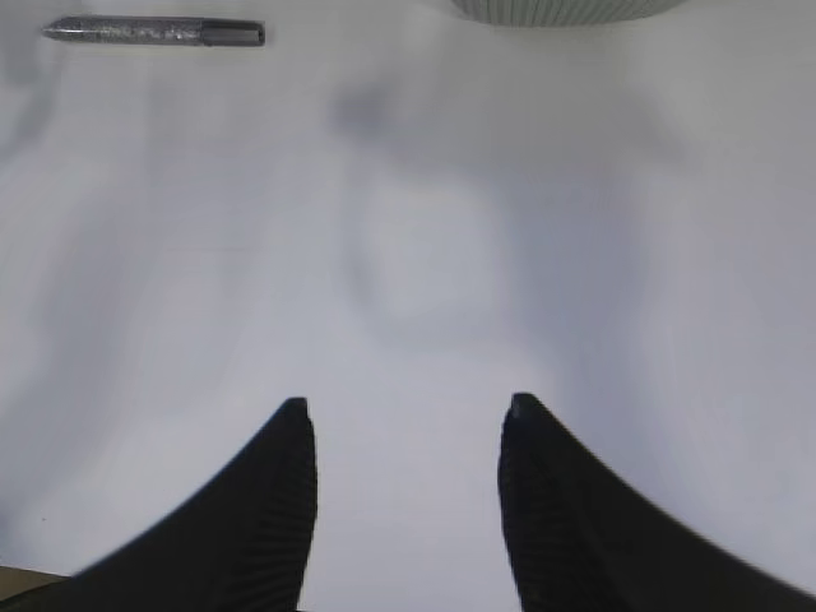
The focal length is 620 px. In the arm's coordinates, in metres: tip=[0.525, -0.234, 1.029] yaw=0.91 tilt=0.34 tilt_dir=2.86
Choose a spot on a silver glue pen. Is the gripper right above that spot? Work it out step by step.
Silver glue pen: at (78, 28)
Spot straight below the gripper: (449, 279)
Error right in the picture ~ -0.214 m
Error up in the picture ~ 0.142 m
Picture right, in the arm's axes = (cos(yaw), sin(yaw)) = (cos(0.91), sin(0.91)) = (0.614, 0.790)
Picture up, in the arm's axes = (-sin(yaw), cos(yaw)) = (-0.790, 0.614)
Move = error right * picture right + error up * picture up = -0.214 * (0.614, 0.790) + 0.142 * (-0.790, 0.614) = (-0.244, -0.082) m
Goal = tip + move = (0.525, -0.234) + (-0.244, -0.082) = (0.281, -0.316) m
Length of the move = sqrt((-0.244)**2 + (-0.082)**2) = 0.257 m
Lined up (within 0.02 m)? 0.257 >= 0.02, so no
